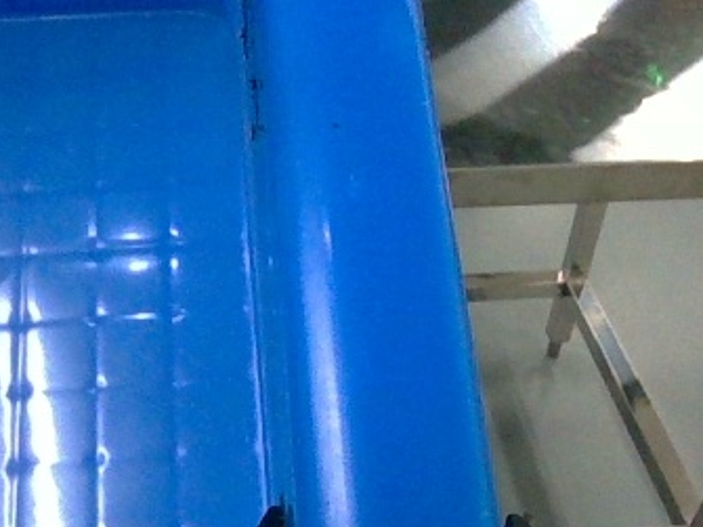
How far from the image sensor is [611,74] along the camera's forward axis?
2.925ft

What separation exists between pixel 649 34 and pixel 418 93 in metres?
0.981

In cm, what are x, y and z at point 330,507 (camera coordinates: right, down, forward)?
(-0.2, 2.1, 7.2)

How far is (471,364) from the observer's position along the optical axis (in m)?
0.077

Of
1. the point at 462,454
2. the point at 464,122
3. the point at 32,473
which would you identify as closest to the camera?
the point at 462,454

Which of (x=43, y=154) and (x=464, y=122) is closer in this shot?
(x=43, y=154)

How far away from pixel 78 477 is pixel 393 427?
17.0 centimetres

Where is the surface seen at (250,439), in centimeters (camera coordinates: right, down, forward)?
(-2.7, 4.8, 22.7)

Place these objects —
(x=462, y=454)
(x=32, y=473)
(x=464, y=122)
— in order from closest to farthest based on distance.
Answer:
(x=462, y=454) → (x=32, y=473) → (x=464, y=122)

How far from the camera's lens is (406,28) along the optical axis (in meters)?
0.090

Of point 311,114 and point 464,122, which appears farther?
point 464,122

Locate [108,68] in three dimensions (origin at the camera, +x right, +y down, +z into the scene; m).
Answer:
(-0.078, -0.062, 0.271)

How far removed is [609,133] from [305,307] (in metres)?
0.763

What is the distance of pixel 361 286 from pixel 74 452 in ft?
0.560

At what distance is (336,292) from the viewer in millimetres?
78

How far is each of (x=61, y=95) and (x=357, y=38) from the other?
0.202m

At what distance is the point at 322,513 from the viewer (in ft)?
0.237

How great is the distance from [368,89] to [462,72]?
0.822m

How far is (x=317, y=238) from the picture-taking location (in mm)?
79

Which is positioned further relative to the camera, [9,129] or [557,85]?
[557,85]

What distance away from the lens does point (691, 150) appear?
78.4 centimetres

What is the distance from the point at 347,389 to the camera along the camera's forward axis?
75 millimetres

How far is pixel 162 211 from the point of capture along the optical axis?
0.253 m
